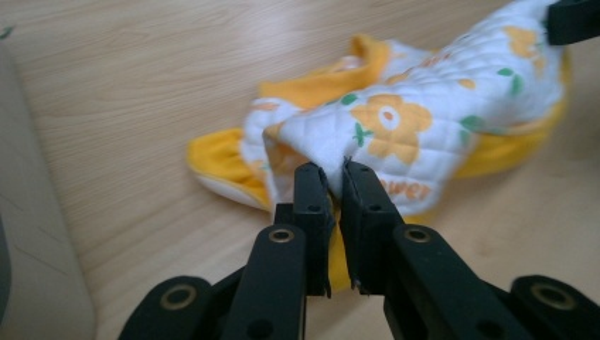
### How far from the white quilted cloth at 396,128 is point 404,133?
0.4cm.

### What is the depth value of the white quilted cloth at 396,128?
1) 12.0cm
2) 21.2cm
1

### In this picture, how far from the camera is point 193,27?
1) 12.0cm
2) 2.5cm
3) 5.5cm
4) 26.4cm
4

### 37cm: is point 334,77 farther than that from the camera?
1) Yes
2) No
2

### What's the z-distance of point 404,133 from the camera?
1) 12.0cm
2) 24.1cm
1

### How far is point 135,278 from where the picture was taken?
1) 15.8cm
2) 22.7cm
1

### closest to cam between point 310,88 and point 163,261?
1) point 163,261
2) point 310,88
1

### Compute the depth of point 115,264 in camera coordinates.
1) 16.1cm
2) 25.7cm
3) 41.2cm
1

